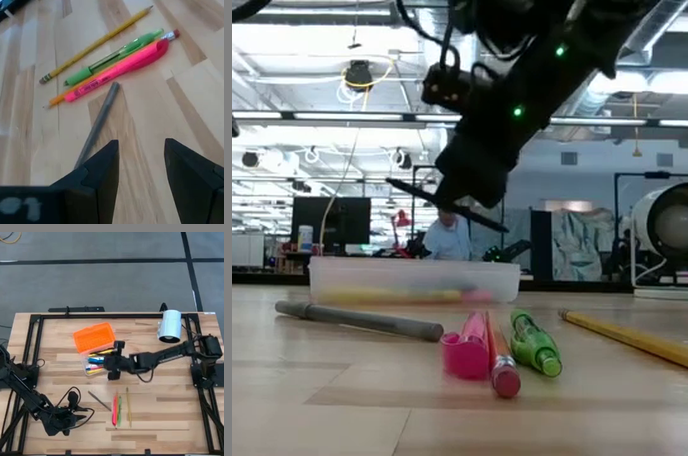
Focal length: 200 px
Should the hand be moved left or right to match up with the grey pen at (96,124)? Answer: Left
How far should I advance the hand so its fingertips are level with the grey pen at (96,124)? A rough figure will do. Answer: Approx. 4 in
